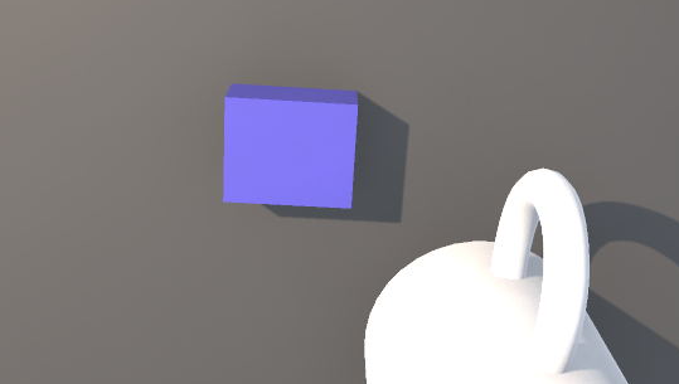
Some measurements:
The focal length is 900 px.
Operator: Please compute the straight-line distance between the point at (x=321, y=165) and the point at (x=176, y=126). Answer in centimeters. Roughly is fine.
Robot: Roughly 4 cm in a straight line.
Operator: Given the mug at (x=490, y=370) and the block at (x=289, y=145), return the one farther from the camera.
Robot: That would be the block.
Operator: the camera and the point at (x=176, y=126) less than 60 cm apart? True or false?
Robot: True
Operator: In this picture, how far from the camera is the point at (x=178, y=139)? Answer in centimeters. Roughly is fine.
Robot: 26 cm, roughly.
Operator: distance from camera to the point at (x=76, y=8)? Answer in centimeters. Roughly is fine.
Robot: Around 25 cm.
Operator: Measure the straight-line distance from the mug at (x=490, y=370) to the block at (x=289, y=145). Answer in centimeters. Roughly is fine.
Robot: Straight line: 8 cm.
Operator: Looking at this photo, what's the depth of the point at (x=321, y=165)? Answer in centimeters. Roughly is fine.
Robot: I'd say 24 cm.
